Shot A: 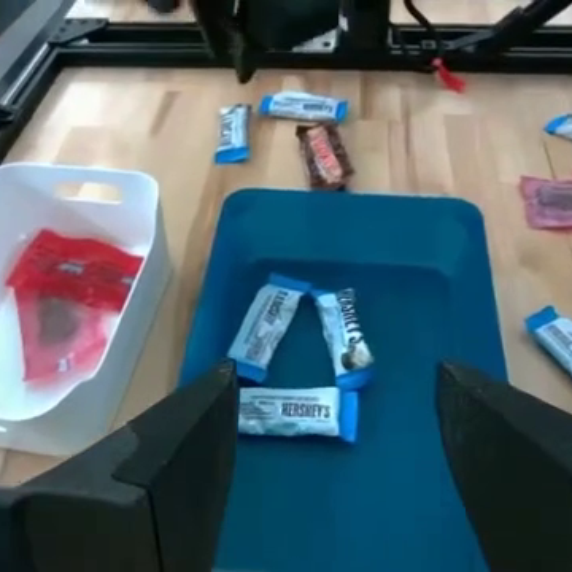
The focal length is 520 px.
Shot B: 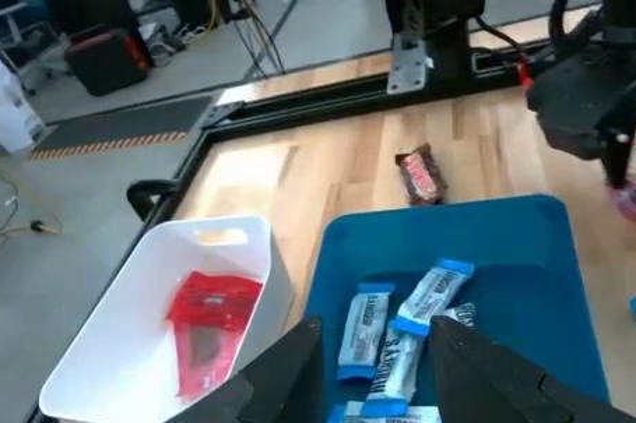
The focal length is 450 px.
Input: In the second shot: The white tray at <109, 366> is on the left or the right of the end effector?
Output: left
